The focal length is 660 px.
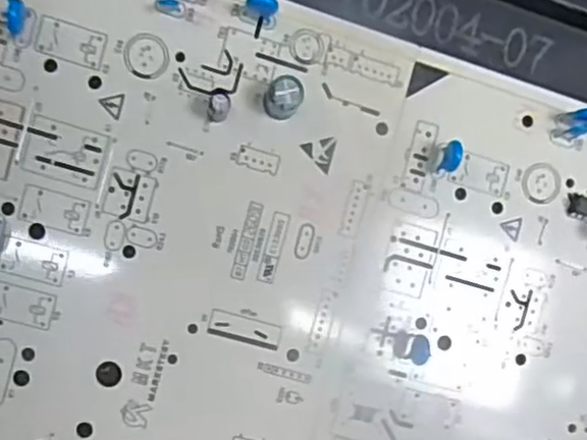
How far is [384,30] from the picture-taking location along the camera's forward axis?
0.715 feet

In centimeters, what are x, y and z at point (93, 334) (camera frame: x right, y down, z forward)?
(-6.0, 3.4, 19.3)

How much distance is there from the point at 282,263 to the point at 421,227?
0.151 feet

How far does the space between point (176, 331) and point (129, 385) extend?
0.071 ft

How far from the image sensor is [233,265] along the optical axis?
0.202 metres

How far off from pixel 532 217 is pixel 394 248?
0.048 metres

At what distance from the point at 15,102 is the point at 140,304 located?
0.068 metres

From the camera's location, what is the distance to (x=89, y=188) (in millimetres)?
196

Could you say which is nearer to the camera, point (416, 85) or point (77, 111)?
point (77, 111)

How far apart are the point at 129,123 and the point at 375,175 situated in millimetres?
77

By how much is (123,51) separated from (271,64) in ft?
0.145

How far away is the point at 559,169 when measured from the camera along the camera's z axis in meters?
0.225

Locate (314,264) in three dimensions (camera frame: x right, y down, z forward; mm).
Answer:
(6, 14, 208)

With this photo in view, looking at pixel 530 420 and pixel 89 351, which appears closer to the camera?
pixel 89 351

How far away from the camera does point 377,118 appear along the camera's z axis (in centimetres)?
21.5

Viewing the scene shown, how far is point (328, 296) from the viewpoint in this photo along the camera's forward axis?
20.8 centimetres

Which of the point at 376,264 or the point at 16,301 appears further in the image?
the point at 376,264

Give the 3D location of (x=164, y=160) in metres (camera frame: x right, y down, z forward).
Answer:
(-0.039, -0.017, 0.201)

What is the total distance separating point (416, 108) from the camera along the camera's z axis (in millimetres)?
217

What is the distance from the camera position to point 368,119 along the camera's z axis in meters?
0.214

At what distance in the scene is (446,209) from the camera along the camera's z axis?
0.217 meters
